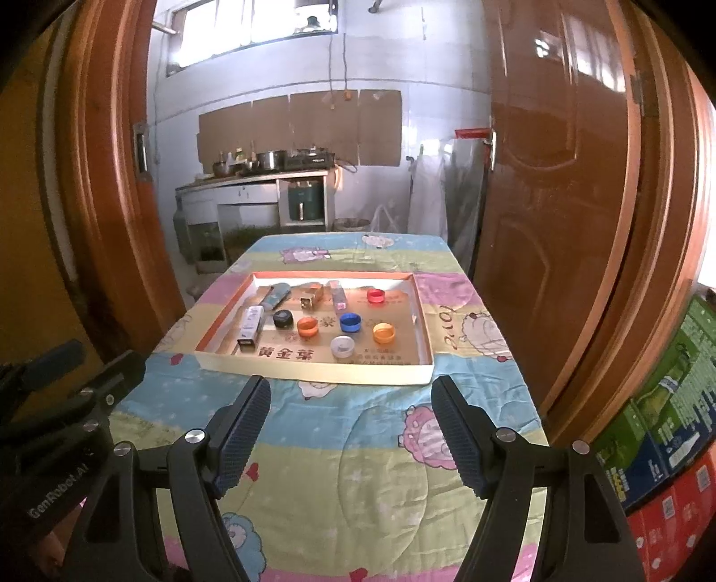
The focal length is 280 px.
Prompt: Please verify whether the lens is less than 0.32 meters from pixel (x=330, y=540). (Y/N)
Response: Y

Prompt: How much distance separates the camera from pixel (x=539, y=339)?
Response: 0.631 meters

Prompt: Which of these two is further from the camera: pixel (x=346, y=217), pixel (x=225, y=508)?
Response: pixel (x=346, y=217)

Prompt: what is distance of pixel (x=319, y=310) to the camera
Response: 0.437 meters

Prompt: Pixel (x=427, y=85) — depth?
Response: 1.617 meters

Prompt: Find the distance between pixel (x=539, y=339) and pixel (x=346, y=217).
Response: 1.909 meters

